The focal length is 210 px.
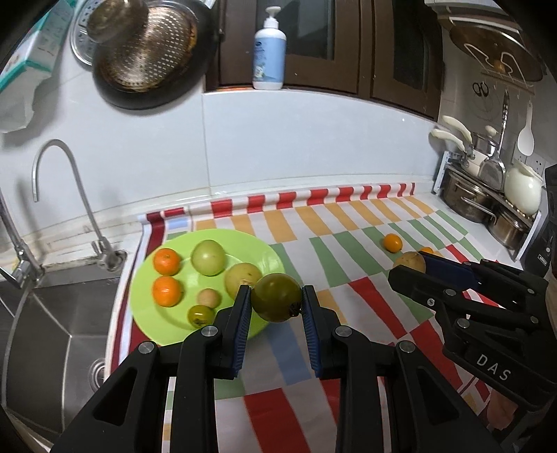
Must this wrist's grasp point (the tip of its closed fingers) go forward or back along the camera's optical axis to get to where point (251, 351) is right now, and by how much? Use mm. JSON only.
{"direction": "forward", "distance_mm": 81}

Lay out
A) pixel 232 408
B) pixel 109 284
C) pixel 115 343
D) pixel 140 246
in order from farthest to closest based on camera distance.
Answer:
1. pixel 140 246
2. pixel 109 284
3. pixel 115 343
4. pixel 232 408

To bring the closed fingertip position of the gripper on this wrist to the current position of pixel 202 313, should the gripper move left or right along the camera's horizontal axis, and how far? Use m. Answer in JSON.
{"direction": "left", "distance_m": 0.082}

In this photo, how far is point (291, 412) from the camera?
156 millimetres

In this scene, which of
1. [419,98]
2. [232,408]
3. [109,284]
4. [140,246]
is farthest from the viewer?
[419,98]

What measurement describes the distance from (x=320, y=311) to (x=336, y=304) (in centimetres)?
19.0

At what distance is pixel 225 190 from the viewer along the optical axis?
0.422 meters

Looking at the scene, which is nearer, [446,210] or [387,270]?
[387,270]

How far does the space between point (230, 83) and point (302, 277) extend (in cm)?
39.8

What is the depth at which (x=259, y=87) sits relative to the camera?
336 mm

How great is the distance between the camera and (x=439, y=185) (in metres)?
0.571

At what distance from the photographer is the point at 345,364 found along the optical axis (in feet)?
0.211

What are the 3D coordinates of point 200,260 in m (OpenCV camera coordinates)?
(-0.101, 0.031, 0.273)

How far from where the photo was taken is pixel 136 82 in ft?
0.693

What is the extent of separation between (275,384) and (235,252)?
20.6 cm

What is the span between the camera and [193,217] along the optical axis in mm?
411

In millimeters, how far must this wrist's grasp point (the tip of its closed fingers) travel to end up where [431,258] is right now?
119

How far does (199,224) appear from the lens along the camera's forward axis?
0.408 meters

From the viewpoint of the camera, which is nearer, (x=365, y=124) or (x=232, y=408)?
(x=232, y=408)

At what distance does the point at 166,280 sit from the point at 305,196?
0.327 metres

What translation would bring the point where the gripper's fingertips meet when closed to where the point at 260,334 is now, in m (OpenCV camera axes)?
(-0.017, 0.078, 0.100)

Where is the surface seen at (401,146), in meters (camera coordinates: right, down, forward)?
(0.349, -0.251, 0.481)

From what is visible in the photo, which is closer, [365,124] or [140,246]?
[140,246]

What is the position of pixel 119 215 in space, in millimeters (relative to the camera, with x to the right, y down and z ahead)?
(-330, -45, 360)

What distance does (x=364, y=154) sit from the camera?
465 mm

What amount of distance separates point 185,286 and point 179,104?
302 millimetres

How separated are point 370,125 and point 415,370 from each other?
512mm
